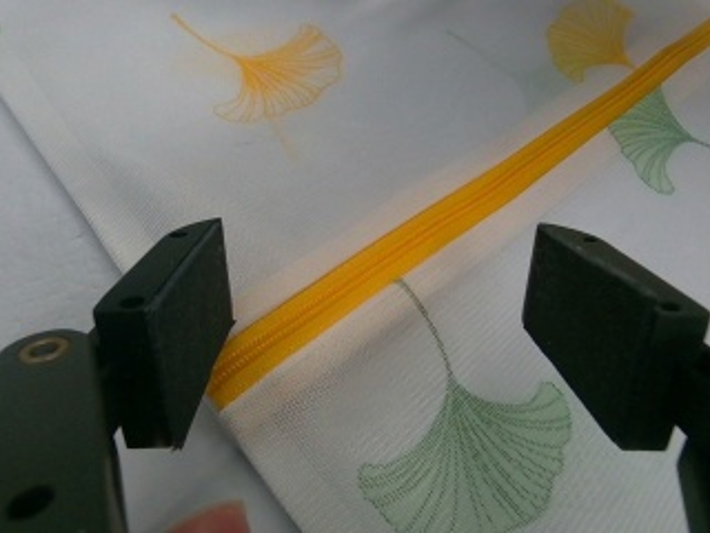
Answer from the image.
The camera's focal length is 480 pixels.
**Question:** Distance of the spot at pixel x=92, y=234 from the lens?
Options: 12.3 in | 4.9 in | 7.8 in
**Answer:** 4.9 in

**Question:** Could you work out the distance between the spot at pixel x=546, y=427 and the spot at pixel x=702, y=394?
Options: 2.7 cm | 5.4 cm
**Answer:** 5.4 cm

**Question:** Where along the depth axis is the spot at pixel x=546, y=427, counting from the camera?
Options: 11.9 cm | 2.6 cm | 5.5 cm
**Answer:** 11.9 cm

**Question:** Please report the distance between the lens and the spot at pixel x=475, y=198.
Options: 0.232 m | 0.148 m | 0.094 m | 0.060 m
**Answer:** 0.148 m

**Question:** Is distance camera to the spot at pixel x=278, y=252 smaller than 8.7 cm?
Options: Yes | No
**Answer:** No

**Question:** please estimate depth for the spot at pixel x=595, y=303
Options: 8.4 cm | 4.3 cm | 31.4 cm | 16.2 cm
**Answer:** 8.4 cm

